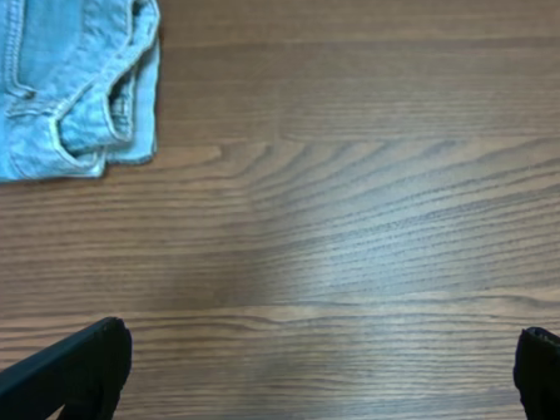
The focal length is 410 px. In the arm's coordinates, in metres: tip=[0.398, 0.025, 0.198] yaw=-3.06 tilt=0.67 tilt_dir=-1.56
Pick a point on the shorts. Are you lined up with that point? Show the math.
Shorts: at (41, 35)
Where the gripper would land, going straight down: (307, 303)
Gap right in the picture ≈ -0.202 m
Gap up in the picture ≈ 0.192 m
Picture right, in the arm's axes = (cos(yaw), sin(yaw)) = (cos(-3.06), sin(-3.06)) = (-0.997, -0.082)
Picture up, in the arm's axes = (-sin(yaw), cos(yaw)) = (0.082, -0.997)
Move = gap right · picture right + gap up · picture up = -0.202 · (-0.997, -0.082) + 0.192 · (0.082, -0.997) = (0.217, -0.175) m
New position = tip + move = (0.398, 0.025) + (0.217, -0.175) = (0.615, -0.150) m
Distance to move = √(0.217² + (-0.175)²) = 0.279 m
Lined up (within 0.02 m)? 0.279 ≥ 0.02, so no
